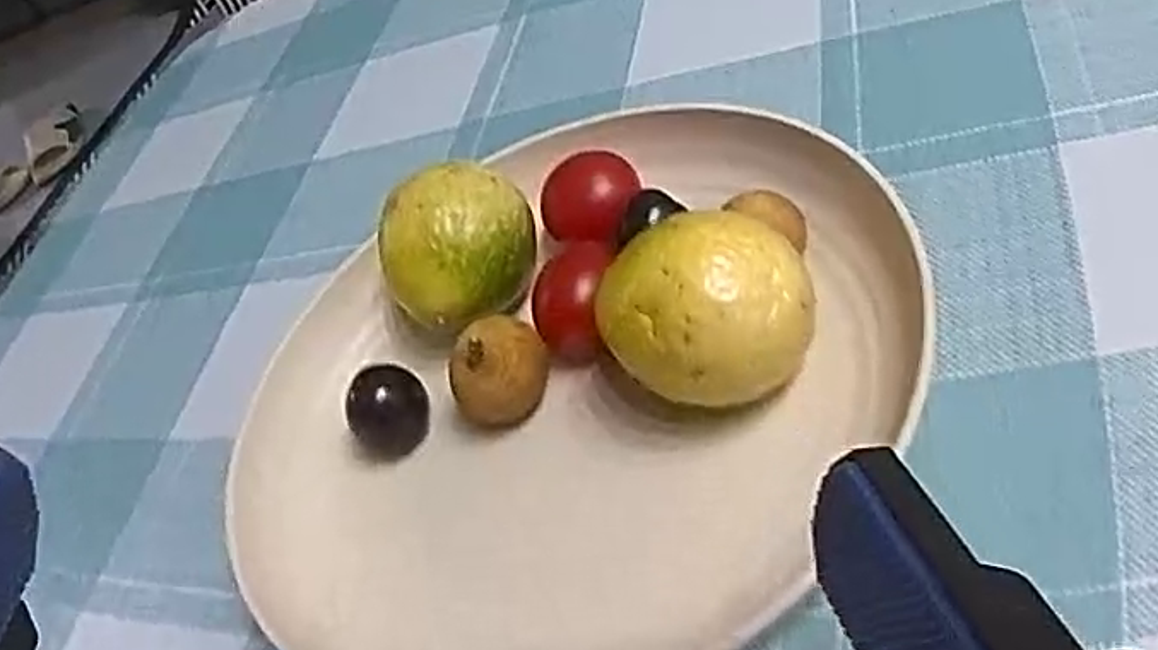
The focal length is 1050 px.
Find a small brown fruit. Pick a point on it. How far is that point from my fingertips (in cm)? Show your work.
Where the fingertips would meet: pixel (435, 473), depth ~ 12.9 cm
Small brown fruit: pixel (495, 354), depth ~ 29.4 cm
Forward = object depth - fingertip depth = 29.4 - 12.9 = 16.5 cm
Right of the fingertips ~ 1.8 cm
Down from the fingertips ~ 1.2 cm
Straight-line distance = sqrt(forward**2 + right**2 + down**2) = sqrt(16.5**2 + 1.8**2 + 1.2**2) = 16.6 cm
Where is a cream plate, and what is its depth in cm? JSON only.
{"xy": [570, 563], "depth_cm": 26.0}
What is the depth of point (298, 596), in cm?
27.5
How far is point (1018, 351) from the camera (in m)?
0.24
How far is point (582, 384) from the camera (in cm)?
30.4
